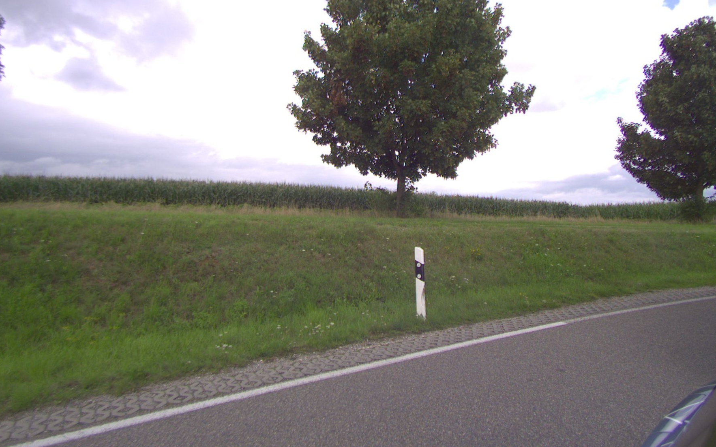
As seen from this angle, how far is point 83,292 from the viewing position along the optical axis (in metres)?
5.57

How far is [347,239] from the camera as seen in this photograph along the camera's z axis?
8.68 meters

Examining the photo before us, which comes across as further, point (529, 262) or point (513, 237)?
point (513, 237)

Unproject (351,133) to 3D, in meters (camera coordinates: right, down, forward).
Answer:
(-0.27, -3.40, 15.79)

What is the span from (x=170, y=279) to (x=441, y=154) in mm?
13235

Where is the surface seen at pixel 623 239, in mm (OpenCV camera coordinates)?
(7966, 452, 12153)

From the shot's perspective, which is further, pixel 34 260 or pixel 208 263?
pixel 208 263

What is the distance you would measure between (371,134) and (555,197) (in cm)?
2561

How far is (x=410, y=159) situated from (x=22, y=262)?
12963 mm

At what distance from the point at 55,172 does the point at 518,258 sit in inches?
1061

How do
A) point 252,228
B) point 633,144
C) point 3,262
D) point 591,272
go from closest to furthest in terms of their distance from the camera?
point 3,262 < point 252,228 < point 591,272 < point 633,144

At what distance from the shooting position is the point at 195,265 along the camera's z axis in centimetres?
673

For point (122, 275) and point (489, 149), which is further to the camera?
point (489, 149)

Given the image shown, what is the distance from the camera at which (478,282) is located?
28.4 ft

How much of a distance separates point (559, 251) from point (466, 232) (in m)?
2.61

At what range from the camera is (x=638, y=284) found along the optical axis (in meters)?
9.04

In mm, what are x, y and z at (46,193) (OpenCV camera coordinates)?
(-16784, -1535, 21457)

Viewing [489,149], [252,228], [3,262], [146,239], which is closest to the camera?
[3,262]

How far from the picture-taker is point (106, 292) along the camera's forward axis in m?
5.66

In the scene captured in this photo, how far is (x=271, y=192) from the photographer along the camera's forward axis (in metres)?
25.7

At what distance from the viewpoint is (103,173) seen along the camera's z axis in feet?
81.6

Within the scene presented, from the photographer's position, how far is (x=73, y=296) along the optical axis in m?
5.45

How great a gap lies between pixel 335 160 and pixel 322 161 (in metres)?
0.70
